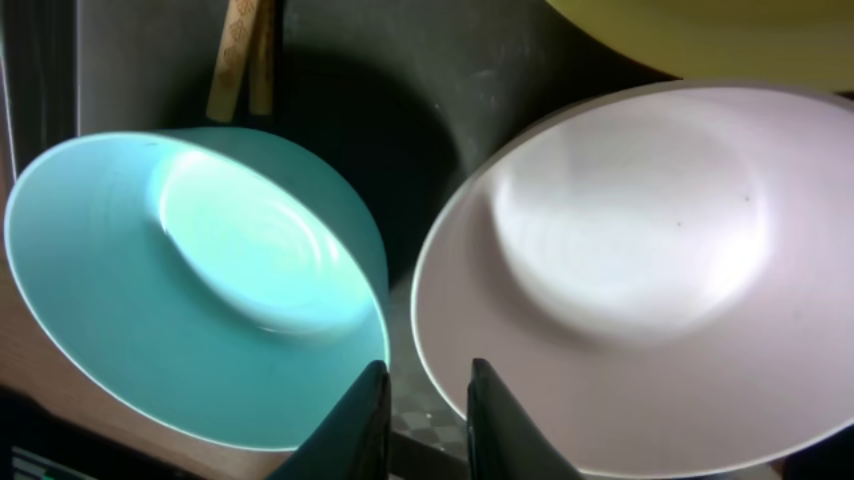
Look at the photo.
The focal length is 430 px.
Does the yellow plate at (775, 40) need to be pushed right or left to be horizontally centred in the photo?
Left.
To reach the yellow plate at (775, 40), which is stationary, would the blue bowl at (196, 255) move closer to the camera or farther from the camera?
Closer.
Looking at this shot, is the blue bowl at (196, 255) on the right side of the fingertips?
Nope.
